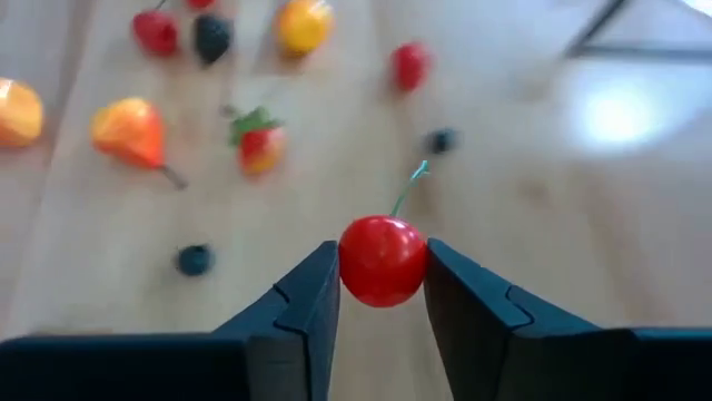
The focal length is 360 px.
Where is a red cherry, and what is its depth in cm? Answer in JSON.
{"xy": [382, 260], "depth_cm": 9.6}
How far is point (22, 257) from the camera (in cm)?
16.1
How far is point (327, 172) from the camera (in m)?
0.199
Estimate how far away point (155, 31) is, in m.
0.206
